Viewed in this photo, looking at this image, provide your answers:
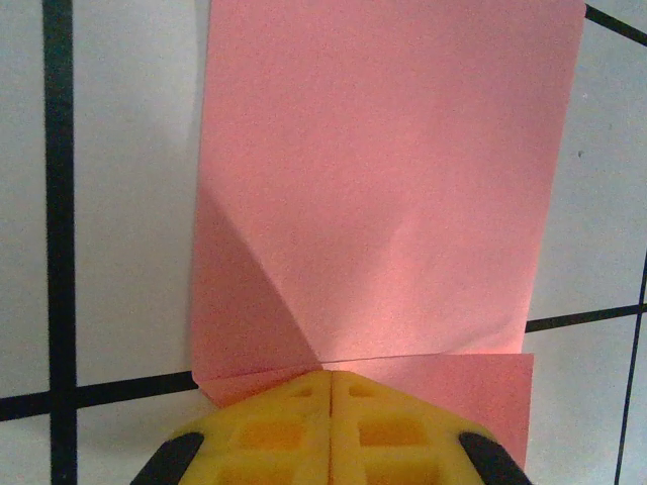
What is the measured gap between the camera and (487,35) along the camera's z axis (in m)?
0.105

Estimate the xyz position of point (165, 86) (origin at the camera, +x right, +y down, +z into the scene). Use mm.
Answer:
(-28, -28, 70)

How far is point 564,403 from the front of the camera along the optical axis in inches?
5.68

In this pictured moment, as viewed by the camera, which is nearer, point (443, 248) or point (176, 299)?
point (176, 299)

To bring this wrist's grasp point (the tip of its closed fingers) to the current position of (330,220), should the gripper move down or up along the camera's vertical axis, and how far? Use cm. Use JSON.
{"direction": "up", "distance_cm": 4.0}

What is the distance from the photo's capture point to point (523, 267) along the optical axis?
0.122 metres

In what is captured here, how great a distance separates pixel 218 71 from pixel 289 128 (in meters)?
0.017

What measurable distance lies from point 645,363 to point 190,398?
0.625 feet

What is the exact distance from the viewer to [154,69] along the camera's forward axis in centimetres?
6.9

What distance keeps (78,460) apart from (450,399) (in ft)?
0.298

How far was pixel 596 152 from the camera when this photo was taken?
0.443ft

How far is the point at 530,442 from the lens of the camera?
0.137 m

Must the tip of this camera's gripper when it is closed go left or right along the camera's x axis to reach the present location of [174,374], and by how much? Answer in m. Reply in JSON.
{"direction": "left", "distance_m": 0.030}

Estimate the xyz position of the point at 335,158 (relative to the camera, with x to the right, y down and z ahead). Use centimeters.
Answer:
(0.3, -1.9, 8.8)

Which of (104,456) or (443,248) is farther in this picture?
(443,248)

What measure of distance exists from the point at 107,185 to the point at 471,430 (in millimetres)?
73

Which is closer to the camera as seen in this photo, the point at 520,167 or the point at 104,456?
the point at 104,456

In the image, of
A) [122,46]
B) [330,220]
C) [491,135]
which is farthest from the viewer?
[491,135]

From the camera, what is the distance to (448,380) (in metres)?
0.112

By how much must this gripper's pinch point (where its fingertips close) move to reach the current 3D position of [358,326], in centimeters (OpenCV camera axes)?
(0.7, -1.5, 0.2)

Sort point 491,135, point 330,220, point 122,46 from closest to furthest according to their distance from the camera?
point 122,46 < point 330,220 < point 491,135

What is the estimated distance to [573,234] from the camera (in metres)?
0.134

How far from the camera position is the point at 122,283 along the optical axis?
0.071 m

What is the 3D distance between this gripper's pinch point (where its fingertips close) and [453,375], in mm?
41

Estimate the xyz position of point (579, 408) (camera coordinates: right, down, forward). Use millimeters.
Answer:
(98, 62, 150)

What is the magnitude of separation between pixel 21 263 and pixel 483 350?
0.114 metres

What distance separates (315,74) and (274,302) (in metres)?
0.049
